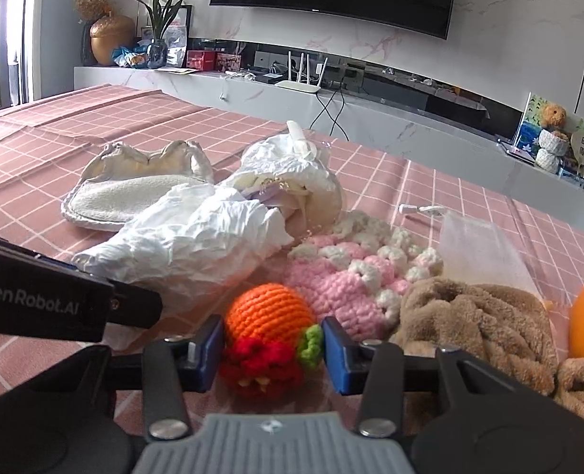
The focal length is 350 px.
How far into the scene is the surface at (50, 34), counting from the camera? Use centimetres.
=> 171.2 centimetres
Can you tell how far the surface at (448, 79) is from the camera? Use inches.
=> 54.5 inches
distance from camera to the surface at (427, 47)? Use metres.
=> 1.356 metres
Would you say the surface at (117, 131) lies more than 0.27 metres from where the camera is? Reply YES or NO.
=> YES
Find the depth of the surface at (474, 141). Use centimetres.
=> 127.8 centimetres
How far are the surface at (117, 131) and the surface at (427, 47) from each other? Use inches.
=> 56.9 inches
